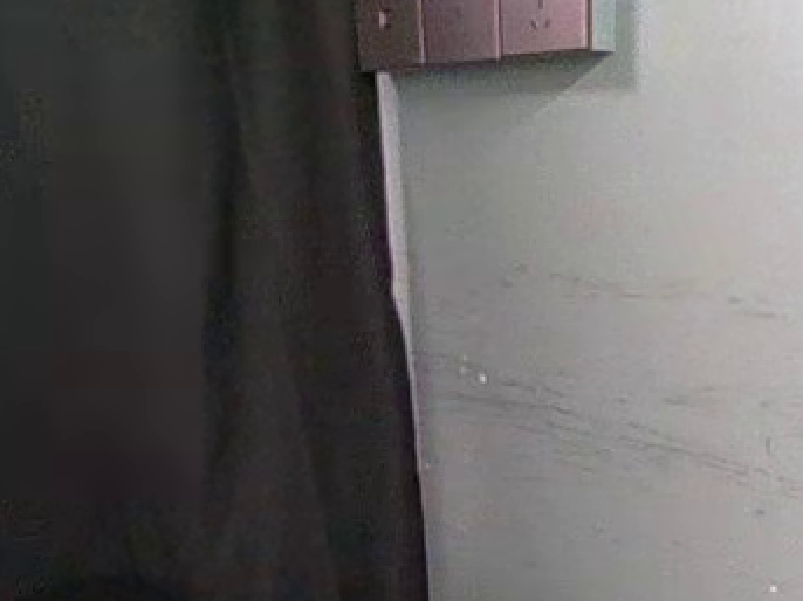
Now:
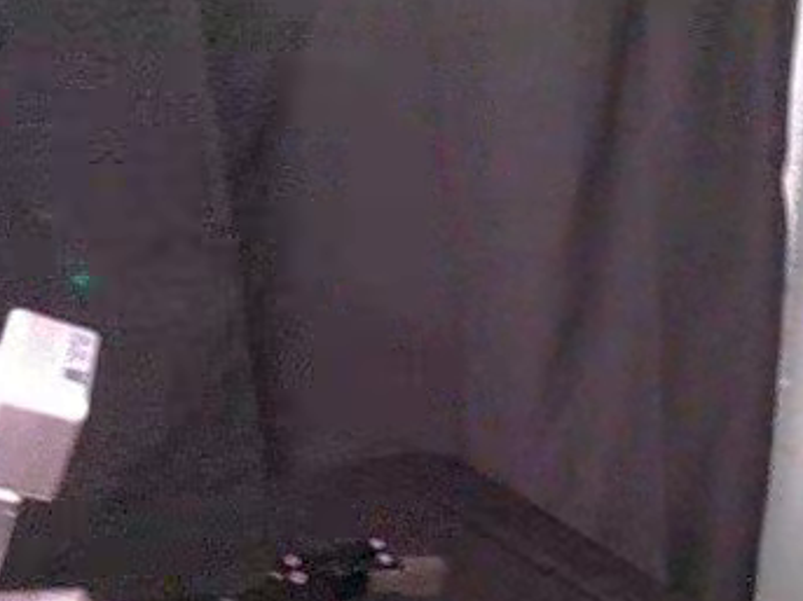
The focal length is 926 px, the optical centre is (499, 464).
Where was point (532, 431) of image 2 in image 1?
[201, 538]
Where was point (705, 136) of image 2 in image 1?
[319, 262]
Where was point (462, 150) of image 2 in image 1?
[88, 294]
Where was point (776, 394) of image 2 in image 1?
[418, 477]
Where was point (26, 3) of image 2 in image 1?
out of view
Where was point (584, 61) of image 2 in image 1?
[196, 206]
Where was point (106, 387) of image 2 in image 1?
out of view
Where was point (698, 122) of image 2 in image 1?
[311, 251]
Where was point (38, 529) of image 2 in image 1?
out of view
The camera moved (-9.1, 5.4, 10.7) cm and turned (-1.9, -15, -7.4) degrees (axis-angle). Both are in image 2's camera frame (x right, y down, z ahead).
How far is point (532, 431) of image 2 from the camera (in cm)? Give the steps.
In image 1: (201, 538)
Lens distortion: small
Corrected for the turn = (201, 538) rotated by (1.9, 15, 7.4) degrees = (448, 482)
Parallax in x = 448 - 532 = -84 px
Pixels from centre = 448 - 499 = -51 px
Depth = (focal length × move right - pixels from centre × move ahead) / parallax = (926 × (-9.1) - (-51) × 10.7) / (-84) = (-8426.6 - (-545.7)) / (-84) = -7880.9 / (-84) = 93.8 cm
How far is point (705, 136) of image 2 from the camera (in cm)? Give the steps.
In image 1: (319, 262)
Lens distortion: small
Corrected for the turn = (319, 262) rotated by (1.9, 15, 7.4) degrees = (592, 226)
Parallax in x = 592 - 705 = -113 px
Pixels from centre = 592 - 499 = 93 px
Depth = (focal length × move right - pixels from centre × move ahead) / parallax = (926 × (-9.1) - 93 × 10.7) / (-113) = (-8426.6 - 995.1) / (-113) = -9421.7 / (-113) = 83.4 cm
